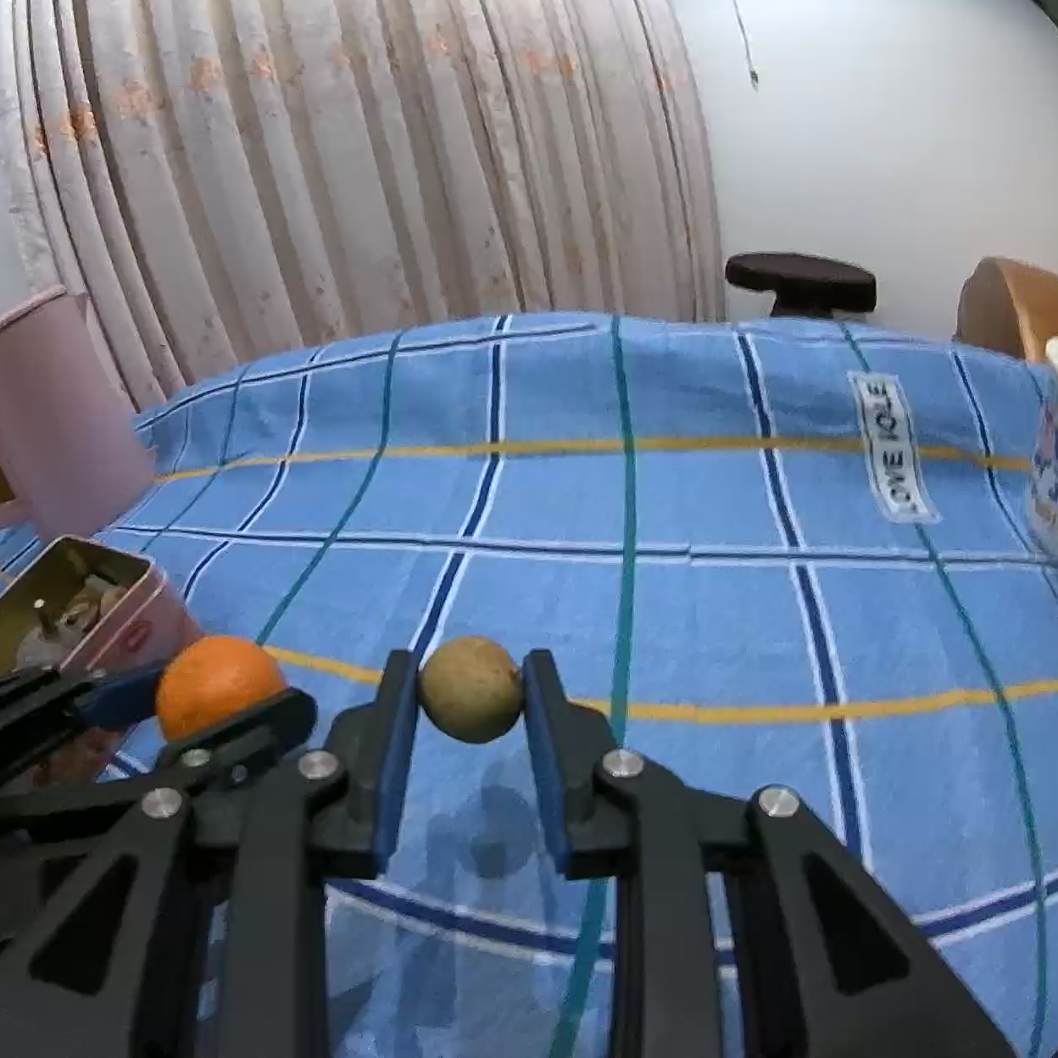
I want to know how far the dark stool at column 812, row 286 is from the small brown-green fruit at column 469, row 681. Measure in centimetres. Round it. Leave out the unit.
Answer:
196
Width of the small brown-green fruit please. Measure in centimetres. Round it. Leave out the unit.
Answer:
2
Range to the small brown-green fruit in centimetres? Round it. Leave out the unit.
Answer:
11
